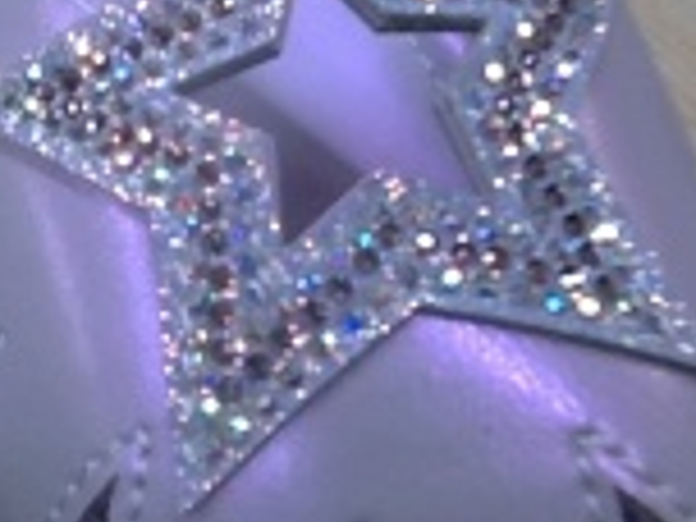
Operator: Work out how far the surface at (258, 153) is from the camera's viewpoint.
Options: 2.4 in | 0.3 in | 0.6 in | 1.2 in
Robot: 2.4 in
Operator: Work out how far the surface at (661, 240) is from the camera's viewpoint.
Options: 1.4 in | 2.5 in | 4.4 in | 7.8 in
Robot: 2.5 in
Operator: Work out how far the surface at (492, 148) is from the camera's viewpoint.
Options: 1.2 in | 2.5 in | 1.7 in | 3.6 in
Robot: 2.5 in
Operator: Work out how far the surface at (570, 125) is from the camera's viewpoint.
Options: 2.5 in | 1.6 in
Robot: 2.5 in
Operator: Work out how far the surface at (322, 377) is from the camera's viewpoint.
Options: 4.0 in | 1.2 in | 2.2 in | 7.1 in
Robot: 2.2 in
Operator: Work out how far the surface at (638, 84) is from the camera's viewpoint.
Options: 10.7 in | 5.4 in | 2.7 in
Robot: 2.7 in
